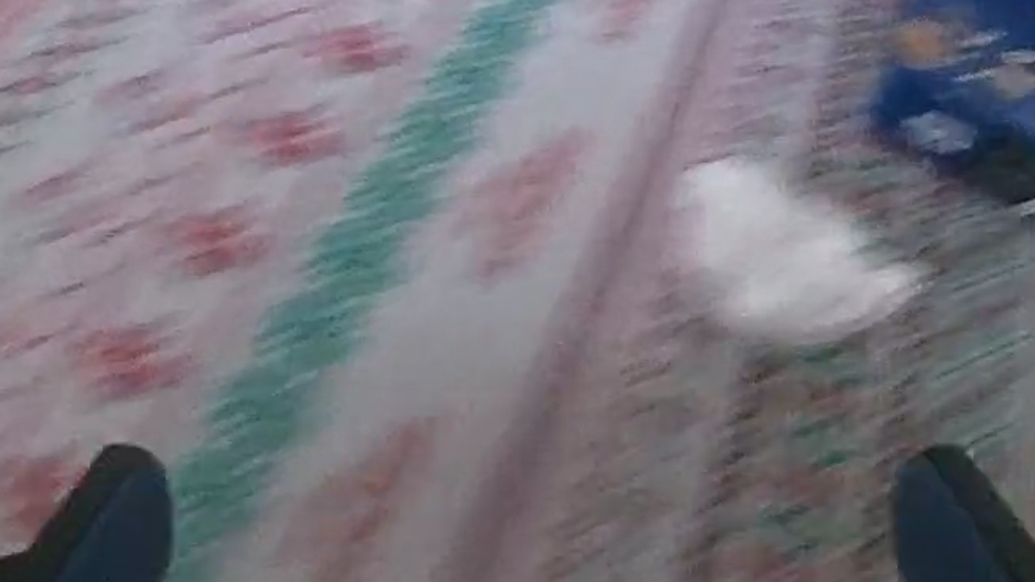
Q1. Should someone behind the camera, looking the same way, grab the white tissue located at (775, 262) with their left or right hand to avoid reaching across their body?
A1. right

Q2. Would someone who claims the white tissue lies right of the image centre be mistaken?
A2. no

